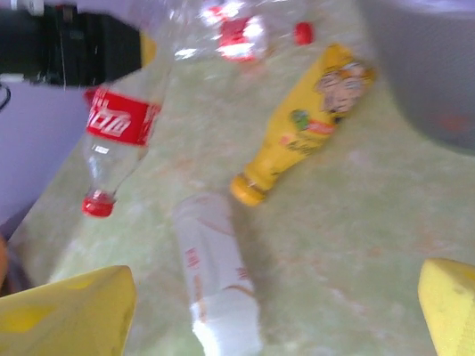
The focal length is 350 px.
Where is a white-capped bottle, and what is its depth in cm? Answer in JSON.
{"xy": [217, 275], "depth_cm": 35.4}
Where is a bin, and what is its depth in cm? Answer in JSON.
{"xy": [455, 62], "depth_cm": 21.3}
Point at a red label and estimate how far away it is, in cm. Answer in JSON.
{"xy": [116, 129], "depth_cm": 33.7}
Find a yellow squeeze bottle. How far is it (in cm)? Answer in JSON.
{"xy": [298, 129], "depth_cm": 37.4}
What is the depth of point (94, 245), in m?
0.515
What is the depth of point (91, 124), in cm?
33.6
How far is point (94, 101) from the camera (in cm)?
33.2
